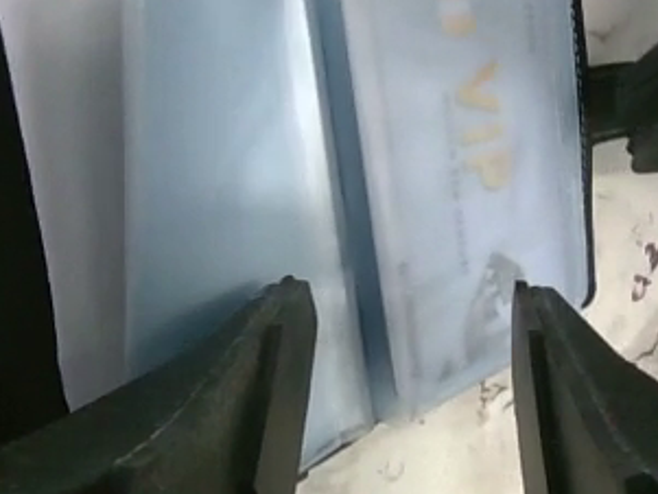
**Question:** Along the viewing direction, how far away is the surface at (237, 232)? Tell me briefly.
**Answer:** Around 14.4cm.

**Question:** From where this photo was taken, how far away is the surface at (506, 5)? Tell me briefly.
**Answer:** Maybe 17.4cm.

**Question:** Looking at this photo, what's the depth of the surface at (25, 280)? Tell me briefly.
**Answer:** Roughly 13.2cm.

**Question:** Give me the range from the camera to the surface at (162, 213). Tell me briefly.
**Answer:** Approximately 13.4cm.

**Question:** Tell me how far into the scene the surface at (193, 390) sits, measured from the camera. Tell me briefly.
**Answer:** Somewhere near 9.9cm.

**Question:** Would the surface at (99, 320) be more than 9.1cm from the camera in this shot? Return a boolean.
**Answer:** true

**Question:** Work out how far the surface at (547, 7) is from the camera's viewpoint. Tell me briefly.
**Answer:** Close to 18.2cm.

